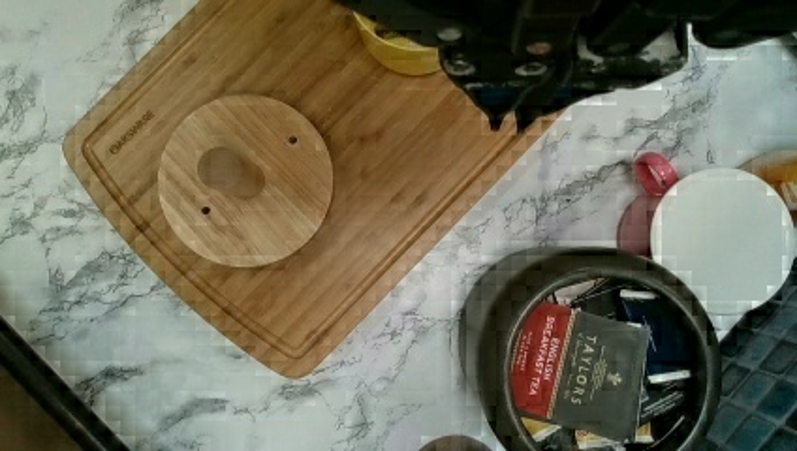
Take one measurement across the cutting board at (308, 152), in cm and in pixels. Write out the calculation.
Actual span ≈ 29.5 cm
Opposite edges: (178, 26), (418, 259)
Span in pixels = sqrt((418 - 178)^2 + (259 - 26)^2) = 334 px
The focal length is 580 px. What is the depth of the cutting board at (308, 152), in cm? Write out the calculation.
Depth = focal length * actual span / span in pixels = 580 * 29.5 / 334 = 51.2 cm
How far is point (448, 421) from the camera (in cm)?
51.3
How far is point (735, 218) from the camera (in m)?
0.451
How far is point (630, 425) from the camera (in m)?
0.362
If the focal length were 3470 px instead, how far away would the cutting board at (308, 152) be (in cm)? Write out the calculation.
Depth = focal length * actual span / span in pixels = 3470 * 29.5 / 334 = 306.5 cm
